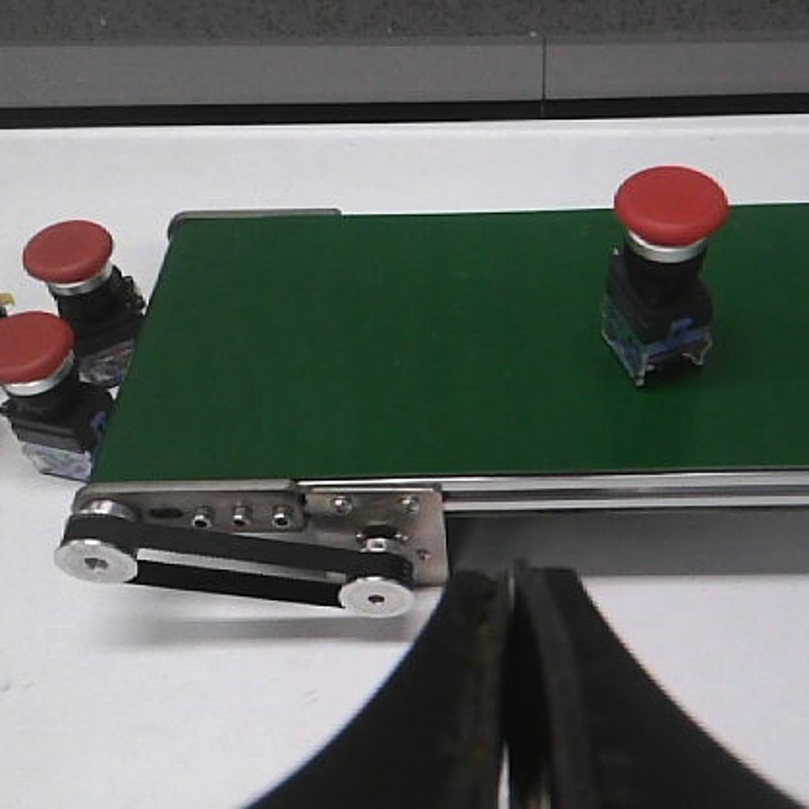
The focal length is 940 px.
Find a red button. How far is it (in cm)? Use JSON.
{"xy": [670, 205], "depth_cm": 31.6}
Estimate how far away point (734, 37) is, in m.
0.565
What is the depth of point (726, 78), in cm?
59.1
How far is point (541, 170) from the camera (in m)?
0.572
